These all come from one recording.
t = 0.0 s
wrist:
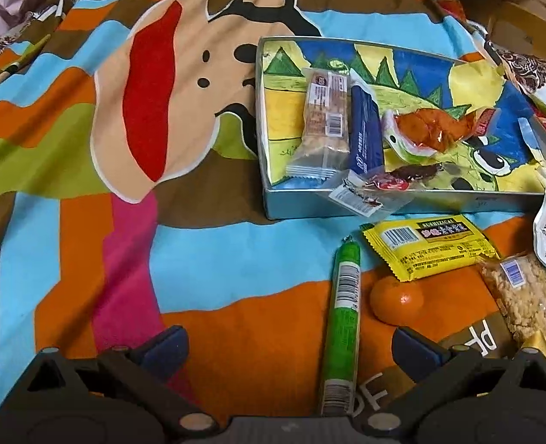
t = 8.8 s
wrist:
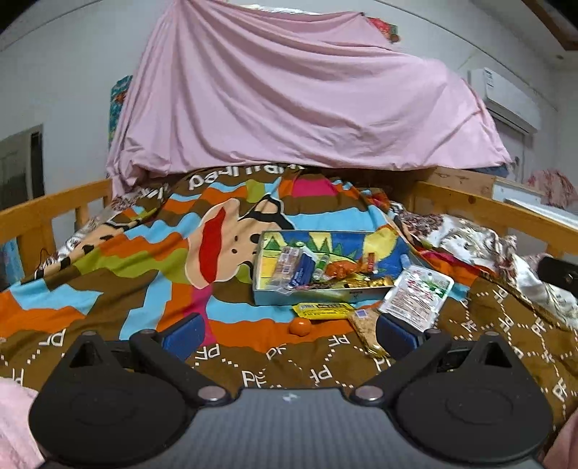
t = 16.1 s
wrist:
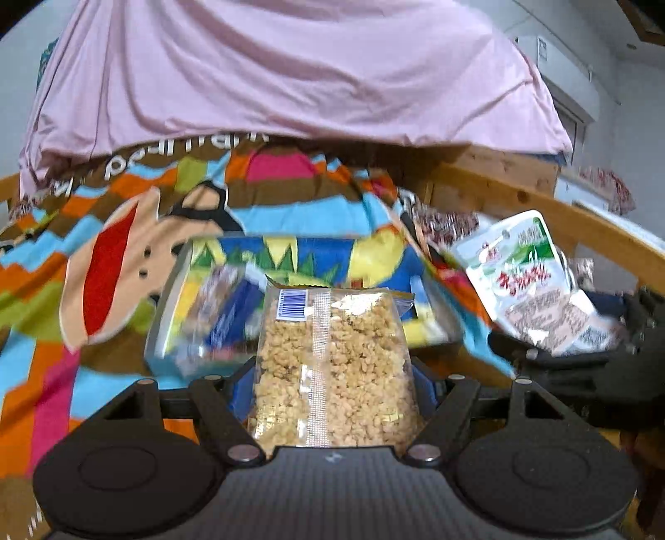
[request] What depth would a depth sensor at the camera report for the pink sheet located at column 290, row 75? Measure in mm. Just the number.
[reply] 598
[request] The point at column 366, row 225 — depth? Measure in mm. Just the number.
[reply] 589
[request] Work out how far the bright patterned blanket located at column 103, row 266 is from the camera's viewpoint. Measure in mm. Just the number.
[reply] 342
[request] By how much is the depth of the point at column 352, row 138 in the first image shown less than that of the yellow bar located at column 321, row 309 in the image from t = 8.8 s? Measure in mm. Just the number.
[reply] 180
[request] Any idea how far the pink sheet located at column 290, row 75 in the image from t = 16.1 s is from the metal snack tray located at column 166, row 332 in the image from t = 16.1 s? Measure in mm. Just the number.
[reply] 630
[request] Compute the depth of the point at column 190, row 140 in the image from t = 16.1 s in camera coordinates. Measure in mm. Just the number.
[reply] 577
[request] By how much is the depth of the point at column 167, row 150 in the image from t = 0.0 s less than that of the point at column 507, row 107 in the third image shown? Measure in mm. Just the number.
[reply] 366
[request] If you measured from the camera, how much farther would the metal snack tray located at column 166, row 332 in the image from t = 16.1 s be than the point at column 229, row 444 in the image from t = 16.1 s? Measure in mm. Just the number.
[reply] 265
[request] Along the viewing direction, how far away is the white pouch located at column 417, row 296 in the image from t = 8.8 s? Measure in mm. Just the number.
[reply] 444
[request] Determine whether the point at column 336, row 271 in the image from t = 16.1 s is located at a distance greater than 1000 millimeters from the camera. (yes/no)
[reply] no
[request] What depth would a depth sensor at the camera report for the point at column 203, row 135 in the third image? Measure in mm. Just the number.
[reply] 590
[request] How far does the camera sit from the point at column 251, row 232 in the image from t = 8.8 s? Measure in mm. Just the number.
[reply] 684
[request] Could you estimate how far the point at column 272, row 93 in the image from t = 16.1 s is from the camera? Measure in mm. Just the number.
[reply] 610
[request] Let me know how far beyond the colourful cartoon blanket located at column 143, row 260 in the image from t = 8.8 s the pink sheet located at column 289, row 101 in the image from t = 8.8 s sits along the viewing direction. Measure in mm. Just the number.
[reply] 406
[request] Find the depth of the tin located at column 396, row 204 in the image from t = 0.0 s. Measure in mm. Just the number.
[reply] 206
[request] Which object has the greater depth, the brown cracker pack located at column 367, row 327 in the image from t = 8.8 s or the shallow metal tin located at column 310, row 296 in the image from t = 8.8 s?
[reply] shallow metal tin
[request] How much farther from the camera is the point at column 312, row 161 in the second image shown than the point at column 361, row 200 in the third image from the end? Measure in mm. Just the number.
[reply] 688
